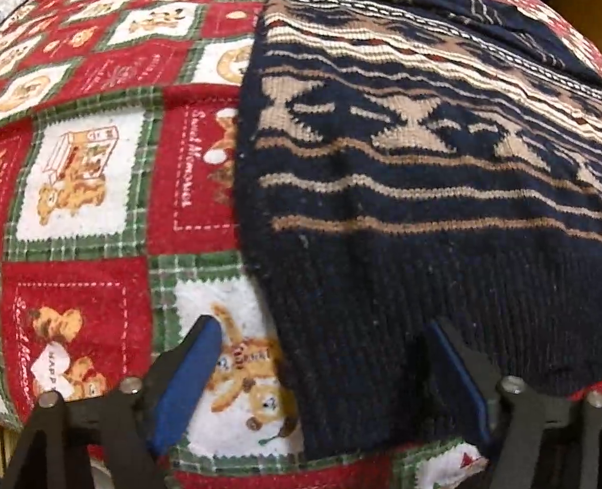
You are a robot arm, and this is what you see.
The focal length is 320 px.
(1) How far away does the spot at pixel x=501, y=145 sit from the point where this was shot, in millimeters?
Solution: 146 millimeters
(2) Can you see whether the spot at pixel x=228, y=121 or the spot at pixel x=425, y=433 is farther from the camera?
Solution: the spot at pixel x=228, y=121
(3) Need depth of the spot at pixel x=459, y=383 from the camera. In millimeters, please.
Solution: 76 millimeters
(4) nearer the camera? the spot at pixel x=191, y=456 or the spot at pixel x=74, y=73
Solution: the spot at pixel x=191, y=456
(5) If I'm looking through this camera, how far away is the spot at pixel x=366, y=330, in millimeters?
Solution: 106 millimeters
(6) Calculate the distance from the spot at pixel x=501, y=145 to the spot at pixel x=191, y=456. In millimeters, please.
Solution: 210 millimeters
